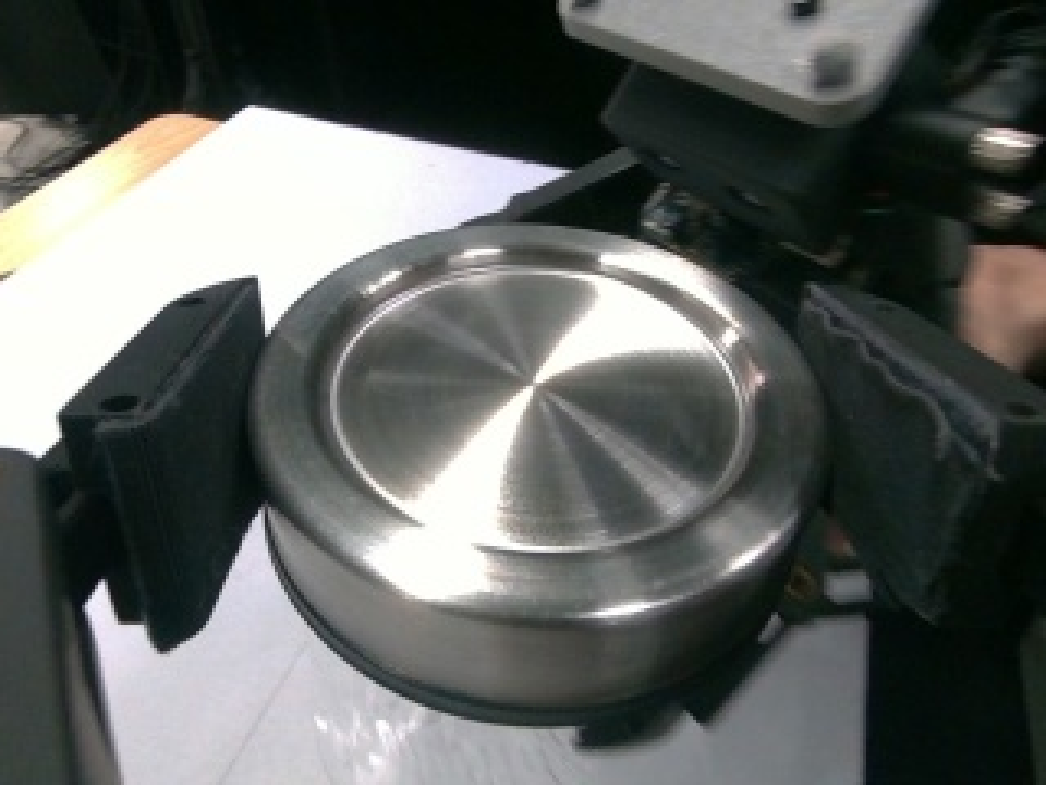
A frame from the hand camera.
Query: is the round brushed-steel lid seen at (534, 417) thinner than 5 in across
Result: yes
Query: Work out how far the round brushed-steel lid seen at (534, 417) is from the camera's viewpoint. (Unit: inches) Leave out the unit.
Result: 3.7
